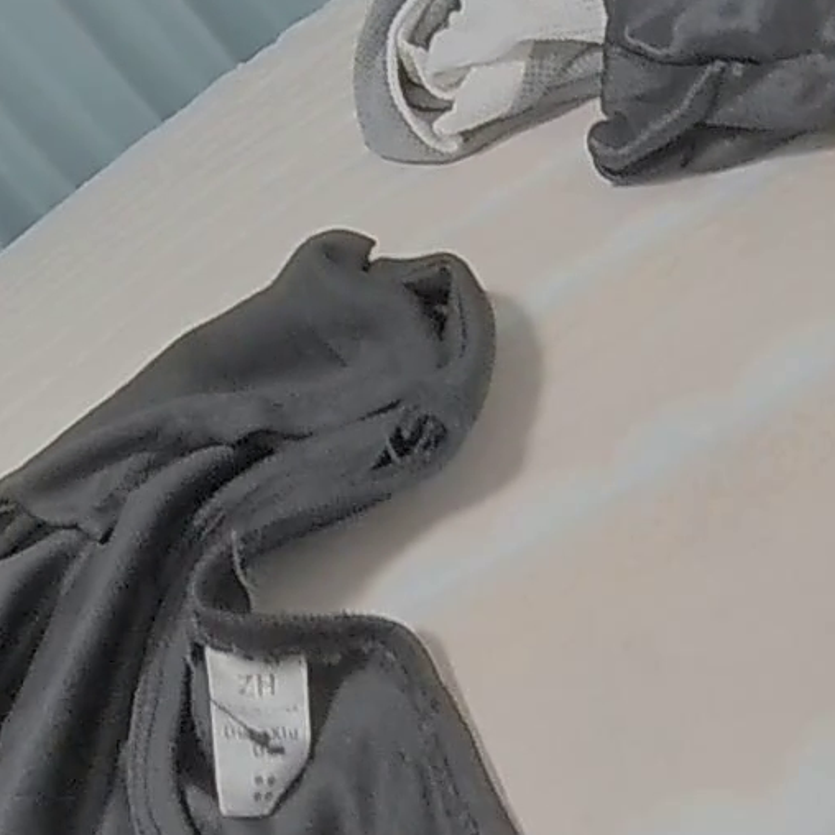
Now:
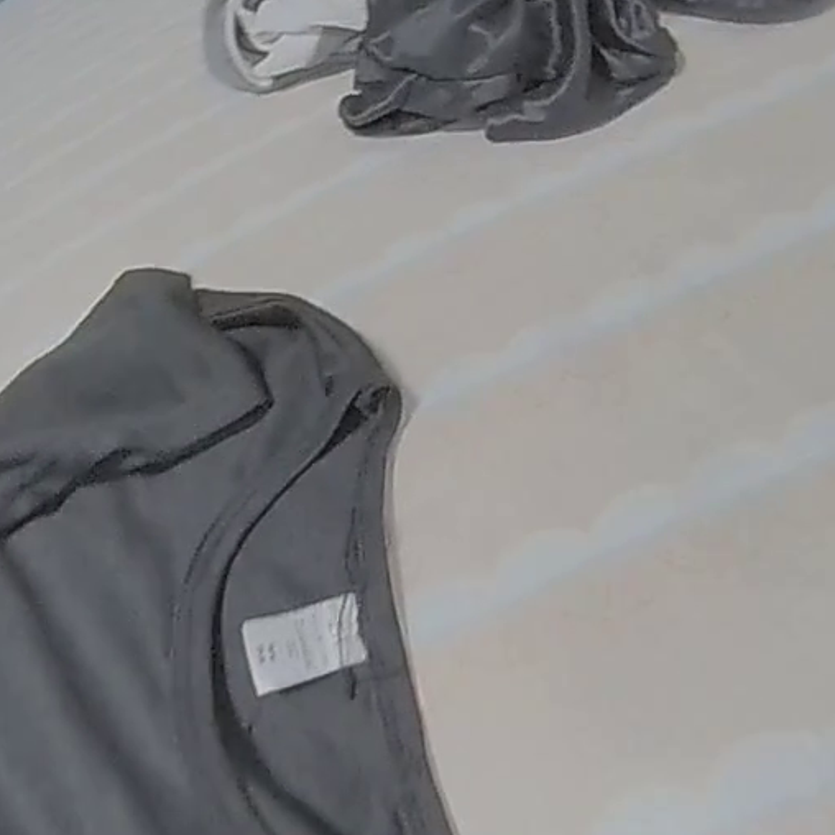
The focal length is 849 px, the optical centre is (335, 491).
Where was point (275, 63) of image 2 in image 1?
[464, 114]
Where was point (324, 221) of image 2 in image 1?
[603, 324]
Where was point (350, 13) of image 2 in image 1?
[575, 16]
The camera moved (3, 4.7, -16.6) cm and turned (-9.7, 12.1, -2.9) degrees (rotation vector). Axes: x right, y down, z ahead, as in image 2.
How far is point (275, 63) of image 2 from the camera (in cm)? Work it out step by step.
Same point in image 1: (464, 114)
Lens distortion: too large to triangulate
Estimated depth ≈ 45.1 cm
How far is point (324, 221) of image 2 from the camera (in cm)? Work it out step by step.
Same point in image 1: (603, 324)
Lens distortion: too large to triangulate
Estimated depth ≈ 36.2 cm
